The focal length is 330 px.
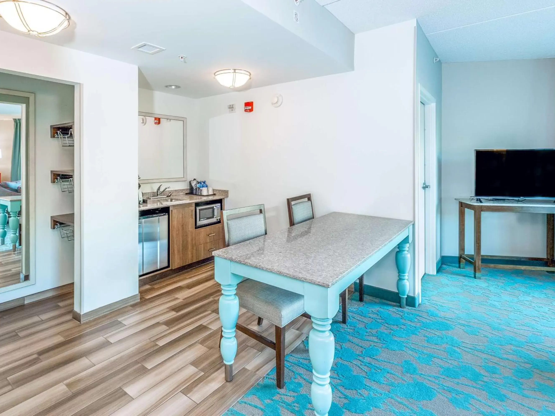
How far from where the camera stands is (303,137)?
347 cm

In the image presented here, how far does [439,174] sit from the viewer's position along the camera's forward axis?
4.00 meters

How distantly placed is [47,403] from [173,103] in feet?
11.4

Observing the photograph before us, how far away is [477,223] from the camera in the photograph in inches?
139

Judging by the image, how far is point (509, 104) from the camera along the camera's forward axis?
3.87 meters

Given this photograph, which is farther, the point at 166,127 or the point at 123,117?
the point at 166,127

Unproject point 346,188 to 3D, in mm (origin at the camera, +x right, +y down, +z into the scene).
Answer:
(682, -192, 3204)

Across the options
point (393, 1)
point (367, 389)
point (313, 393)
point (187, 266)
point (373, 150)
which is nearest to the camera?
point (313, 393)

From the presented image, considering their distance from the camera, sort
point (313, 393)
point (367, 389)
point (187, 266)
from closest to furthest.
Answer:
point (313, 393)
point (367, 389)
point (187, 266)

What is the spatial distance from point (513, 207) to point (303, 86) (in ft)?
8.42

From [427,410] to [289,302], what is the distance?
2.89 feet

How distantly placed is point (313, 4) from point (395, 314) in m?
2.53

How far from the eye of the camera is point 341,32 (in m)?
2.81

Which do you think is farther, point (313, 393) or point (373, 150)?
point (373, 150)

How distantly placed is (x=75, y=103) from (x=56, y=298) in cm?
184

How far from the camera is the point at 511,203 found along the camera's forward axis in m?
3.59

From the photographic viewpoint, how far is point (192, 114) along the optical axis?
4.50 metres

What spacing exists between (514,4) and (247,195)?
3.04 metres

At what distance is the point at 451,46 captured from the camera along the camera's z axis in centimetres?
340

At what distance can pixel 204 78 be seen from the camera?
3.42 metres

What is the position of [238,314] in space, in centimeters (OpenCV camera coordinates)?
(-23, 61, 187)

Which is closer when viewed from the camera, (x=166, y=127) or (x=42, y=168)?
(x=42, y=168)

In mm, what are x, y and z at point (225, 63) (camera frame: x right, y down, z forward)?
(-459, -1283, 2889)
